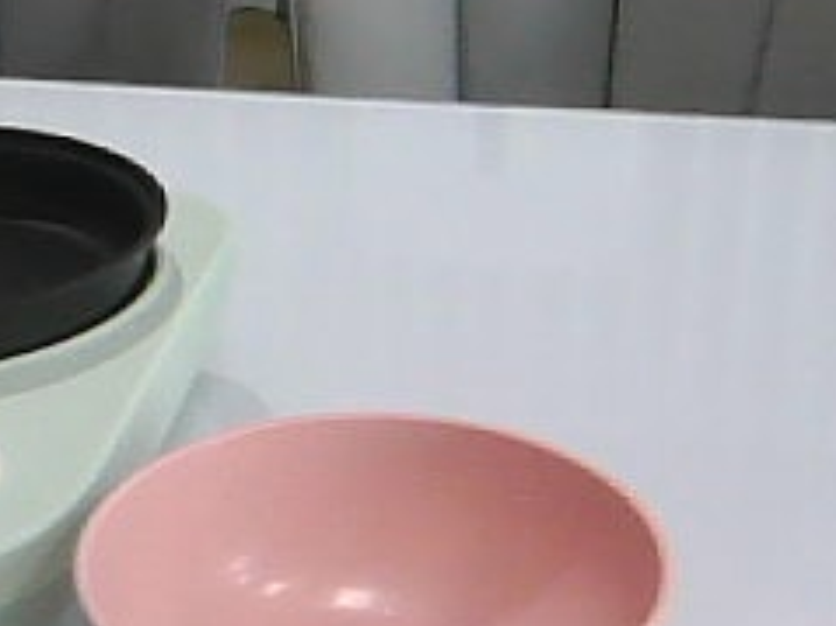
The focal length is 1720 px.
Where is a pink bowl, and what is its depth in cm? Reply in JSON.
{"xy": [383, 550], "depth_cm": 43.9}
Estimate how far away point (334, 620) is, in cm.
43.1
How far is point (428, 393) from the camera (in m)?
0.594
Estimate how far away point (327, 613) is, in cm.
43.2
